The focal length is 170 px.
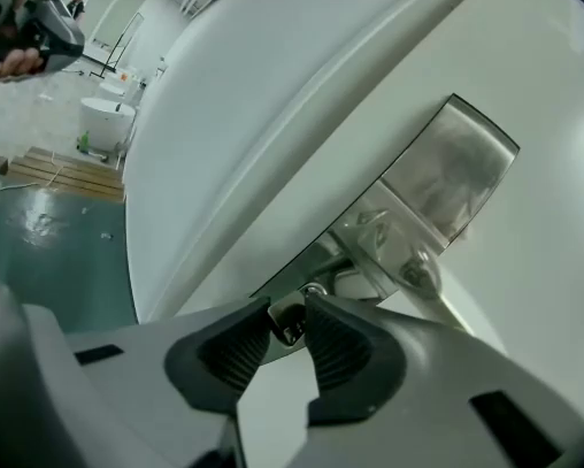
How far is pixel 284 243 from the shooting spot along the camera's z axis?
166mm

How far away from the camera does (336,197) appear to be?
14.2 centimetres

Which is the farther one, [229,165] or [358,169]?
[229,165]

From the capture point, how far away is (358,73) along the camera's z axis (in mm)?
163

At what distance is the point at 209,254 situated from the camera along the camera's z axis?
281mm

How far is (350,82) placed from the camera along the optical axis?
169 millimetres

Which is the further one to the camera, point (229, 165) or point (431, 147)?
point (229, 165)

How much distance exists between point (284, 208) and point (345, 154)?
0.247 ft

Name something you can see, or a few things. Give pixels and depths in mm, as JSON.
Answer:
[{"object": "key", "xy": [287, 321], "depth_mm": 109}]

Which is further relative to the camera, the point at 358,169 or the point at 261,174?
the point at 261,174

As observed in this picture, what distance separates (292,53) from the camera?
24.8cm

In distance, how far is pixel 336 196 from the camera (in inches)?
5.60

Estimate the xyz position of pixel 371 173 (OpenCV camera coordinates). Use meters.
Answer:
(0.065, -0.048, 0.127)

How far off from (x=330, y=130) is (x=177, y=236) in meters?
0.422

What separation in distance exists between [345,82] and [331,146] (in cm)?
12.5

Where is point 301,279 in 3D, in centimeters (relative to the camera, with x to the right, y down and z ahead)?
(0.8, 4.0, 15.0)

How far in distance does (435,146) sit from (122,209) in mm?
1546

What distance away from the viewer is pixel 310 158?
15.3 centimetres
